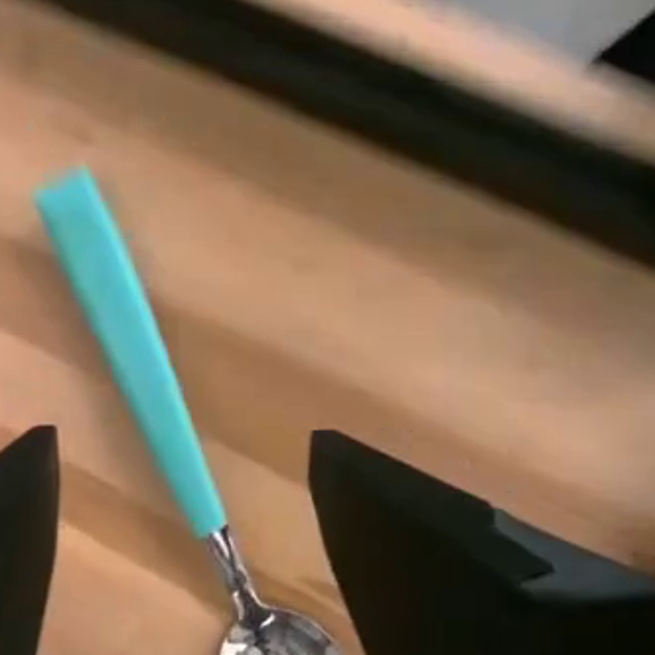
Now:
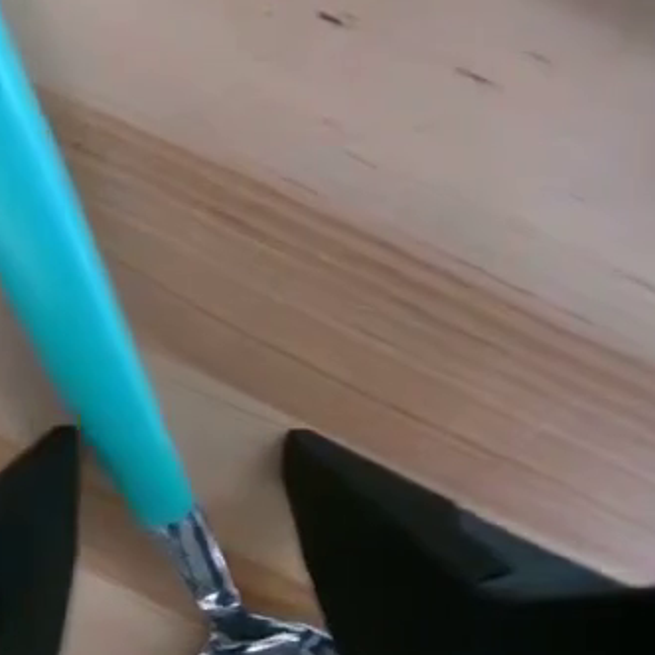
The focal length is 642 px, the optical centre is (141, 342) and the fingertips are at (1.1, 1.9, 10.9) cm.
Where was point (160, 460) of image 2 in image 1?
[204, 488]
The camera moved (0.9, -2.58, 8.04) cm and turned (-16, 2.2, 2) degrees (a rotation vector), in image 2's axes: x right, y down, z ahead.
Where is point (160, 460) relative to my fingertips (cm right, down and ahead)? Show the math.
In image 1: (204, 488)
Lens distortion: small
Without the rotation = (204, 488) rotated by (16, -2.2, -2) degrees = (180, 304)
Parallax in y = 304 - 460 = -156 px
Pixels from centre = 304 - 342 = -38 px
Depth = (focal length * move down - pixels from centre * move ahead) / parallax = (642 * (-2.58) - (-38) * 8.04) / (-156) = (-1656.36 - (-305.52)) / (-156) = -1350.84 / (-156) = 8.7 cm
Right of the camera = (x - centre x) * depth / focal length = (160 - 141) * 8.7 / 642 = 0.3 cm
Down from the camera = (y - centre y) * depth / focal length = (460 - 342) * 8.7 / 642 = 1.6 cm
Offset = (right, down, depth) - fingertips = (0.3, 1.6, 8.7) - (1.1, 1.9, 10.9) = (-0.8, -0.3, -2.2) cm
Between the fingers? maybe
